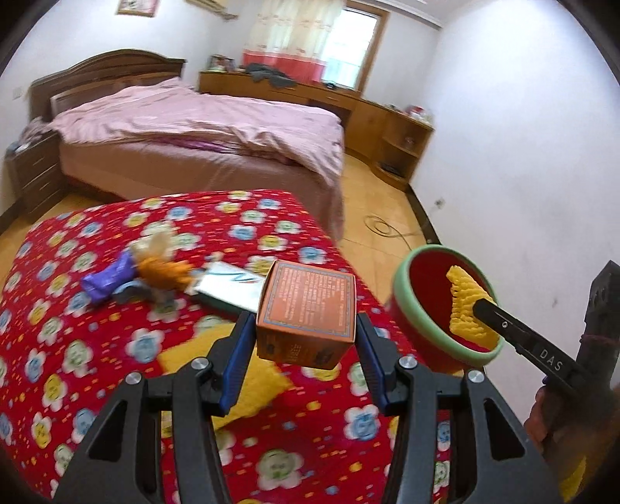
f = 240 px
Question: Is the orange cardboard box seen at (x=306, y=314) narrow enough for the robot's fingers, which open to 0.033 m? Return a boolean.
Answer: false

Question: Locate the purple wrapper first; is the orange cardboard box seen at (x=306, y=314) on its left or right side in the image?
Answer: right

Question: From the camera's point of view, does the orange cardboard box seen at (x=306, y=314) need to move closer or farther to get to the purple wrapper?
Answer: farther

